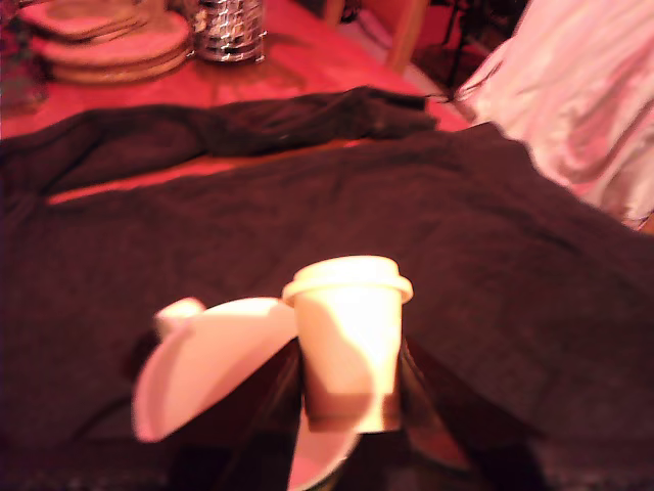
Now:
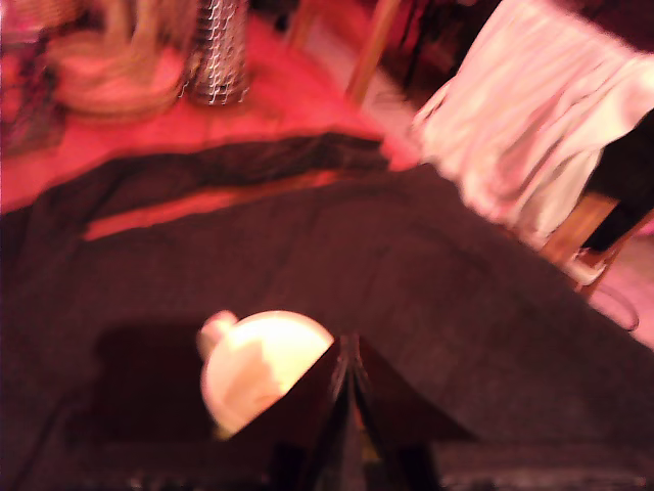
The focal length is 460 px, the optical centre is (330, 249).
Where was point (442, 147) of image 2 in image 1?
[500, 119]
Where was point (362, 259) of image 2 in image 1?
[403, 235]
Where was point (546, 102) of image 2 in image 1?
[635, 52]
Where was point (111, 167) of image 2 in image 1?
[87, 122]
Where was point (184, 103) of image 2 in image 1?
[190, 69]
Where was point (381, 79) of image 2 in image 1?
[419, 80]
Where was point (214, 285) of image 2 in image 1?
[202, 265]
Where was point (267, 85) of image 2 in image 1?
[290, 51]
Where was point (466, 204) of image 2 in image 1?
[541, 172]
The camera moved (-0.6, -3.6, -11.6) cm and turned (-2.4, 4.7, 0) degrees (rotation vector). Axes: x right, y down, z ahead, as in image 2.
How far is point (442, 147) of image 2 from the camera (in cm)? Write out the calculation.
Match in image 1: (500, 119)
Lens distortion: small
With the camera's turn undone = (500, 119) rotated by (2.4, -4.7, 0) degrees = (460, 102)
Parallax in y = 102 − 147 = -45 px
Pixels from centre = 102 − 249 = -147 px
Depth = (focal length × move down − pixels from centre × move ahead) ÷ parallax = (460 × (-3.6) − (-147) × (-11.6)) ÷ (-45) = (-1656 − 1705.2) ÷ (-45) = -3361.2 ÷ (-45) = 74.7 cm
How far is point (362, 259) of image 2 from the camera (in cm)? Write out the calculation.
Match in image 1: (403, 235)
Lens distortion: small
With the camera's turn undone = (403, 235) rotated by (2.4, -4.7, 0) degrees = (365, 216)
Parallax in y = 216 − 259 = -43 px
Pixels from centre = 216 − 249 = -33 px
Depth = (focal length × move down − pixels from centre × move ahead) ÷ parallax = (460 × (-3.6) − (-33) × (-11.6)) ÷ (-43) = (-1656 − 382.8) ÷ (-43) = -2038.8 ÷ (-43) = 47.4 cm
